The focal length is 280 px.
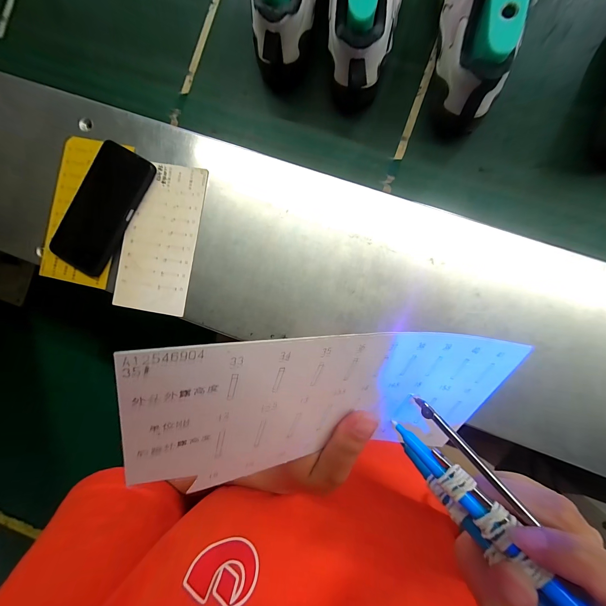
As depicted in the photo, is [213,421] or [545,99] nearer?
[213,421]

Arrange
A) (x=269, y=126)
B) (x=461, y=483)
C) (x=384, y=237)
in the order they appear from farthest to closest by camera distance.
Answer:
(x=269, y=126)
(x=384, y=237)
(x=461, y=483)

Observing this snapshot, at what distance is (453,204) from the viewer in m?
0.362

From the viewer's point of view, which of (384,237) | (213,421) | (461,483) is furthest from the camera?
(384,237)

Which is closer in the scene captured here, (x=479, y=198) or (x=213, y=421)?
(x=213, y=421)

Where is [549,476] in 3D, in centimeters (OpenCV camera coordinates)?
(40.9, 28.7, 45.6)

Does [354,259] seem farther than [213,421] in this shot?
Yes

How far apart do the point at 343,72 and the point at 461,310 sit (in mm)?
310

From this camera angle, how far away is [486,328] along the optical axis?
0.329m

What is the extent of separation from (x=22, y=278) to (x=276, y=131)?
144.9 centimetres

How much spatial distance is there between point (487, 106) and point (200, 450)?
43.3 cm

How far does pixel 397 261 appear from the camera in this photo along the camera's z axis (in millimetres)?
338

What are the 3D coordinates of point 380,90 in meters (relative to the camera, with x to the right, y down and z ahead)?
(0.105, -0.289, 0.374)

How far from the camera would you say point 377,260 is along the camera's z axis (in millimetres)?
340

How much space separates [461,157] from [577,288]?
213 millimetres

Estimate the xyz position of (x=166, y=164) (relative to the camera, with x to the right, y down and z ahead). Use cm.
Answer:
(-17.9, -18.2, 36.1)

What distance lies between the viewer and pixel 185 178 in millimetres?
359

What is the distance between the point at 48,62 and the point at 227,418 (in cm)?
60.7

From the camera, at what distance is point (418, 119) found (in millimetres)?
368

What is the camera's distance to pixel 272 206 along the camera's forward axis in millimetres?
351

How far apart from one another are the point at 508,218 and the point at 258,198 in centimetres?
32.4

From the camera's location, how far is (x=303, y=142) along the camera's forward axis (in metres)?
0.375

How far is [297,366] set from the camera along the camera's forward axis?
0.107 meters
